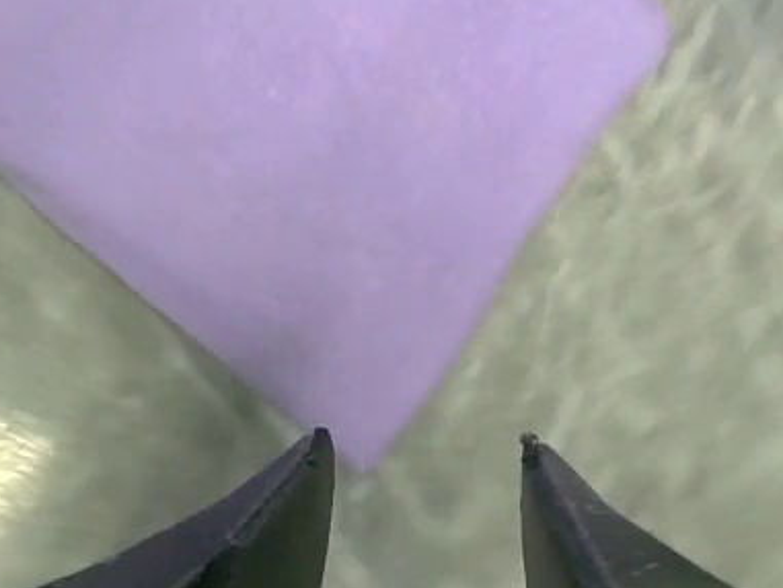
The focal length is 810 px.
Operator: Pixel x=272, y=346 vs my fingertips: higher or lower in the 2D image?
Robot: In the 2D image, pixel x=272, y=346 appears higher than the fingertips.
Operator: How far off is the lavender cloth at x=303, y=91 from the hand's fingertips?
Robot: 18.0 centimetres away.
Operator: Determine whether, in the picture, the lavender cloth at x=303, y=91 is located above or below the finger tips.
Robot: In the picture, the lavender cloth at x=303, y=91 is above the finger tips.
